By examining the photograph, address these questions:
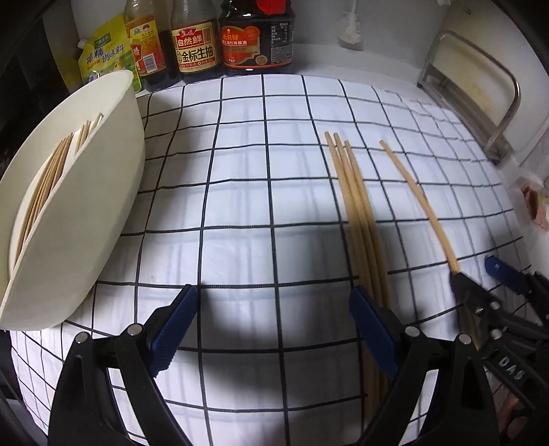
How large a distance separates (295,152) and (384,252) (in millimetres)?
106

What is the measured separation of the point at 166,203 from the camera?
145 mm

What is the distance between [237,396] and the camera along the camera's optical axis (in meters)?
0.091

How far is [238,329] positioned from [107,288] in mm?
104

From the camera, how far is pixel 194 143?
0.570 ft

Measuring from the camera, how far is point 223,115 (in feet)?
0.628

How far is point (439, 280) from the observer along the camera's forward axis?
0.396ft

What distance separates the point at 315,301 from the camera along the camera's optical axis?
118 millimetres

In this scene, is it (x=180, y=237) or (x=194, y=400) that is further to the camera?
(x=180, y=237)

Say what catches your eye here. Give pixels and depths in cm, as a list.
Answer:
- checked cloth (240,192): 14.9 cm
- white bowl (113,192): 10.2 cm

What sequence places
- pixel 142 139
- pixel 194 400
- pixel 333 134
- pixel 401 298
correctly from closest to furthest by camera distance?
pixel 194 400, pixel 401 298, pixel 142 139, pixel 333 134

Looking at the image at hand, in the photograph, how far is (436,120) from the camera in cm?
20.1

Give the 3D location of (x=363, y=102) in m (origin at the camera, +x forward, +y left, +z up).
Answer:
(0.195, -0.105, 0.150)

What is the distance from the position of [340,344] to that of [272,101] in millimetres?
228

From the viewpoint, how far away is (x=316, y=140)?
0.575ft

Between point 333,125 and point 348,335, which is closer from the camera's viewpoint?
point 348,335

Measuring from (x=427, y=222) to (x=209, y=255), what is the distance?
0.171 metres

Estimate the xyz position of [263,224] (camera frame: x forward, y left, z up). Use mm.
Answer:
(139, 7, 4)
